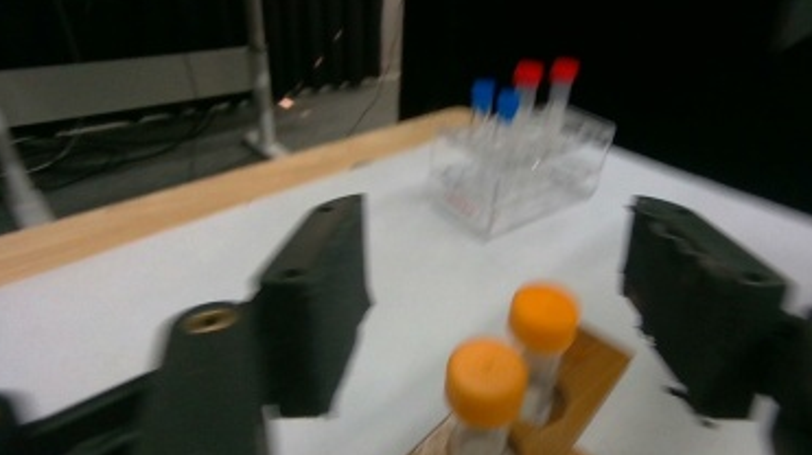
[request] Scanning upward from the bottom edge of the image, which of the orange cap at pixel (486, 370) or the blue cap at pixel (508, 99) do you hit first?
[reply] the orange cap
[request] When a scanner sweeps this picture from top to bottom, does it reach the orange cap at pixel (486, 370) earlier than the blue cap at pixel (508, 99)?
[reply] no
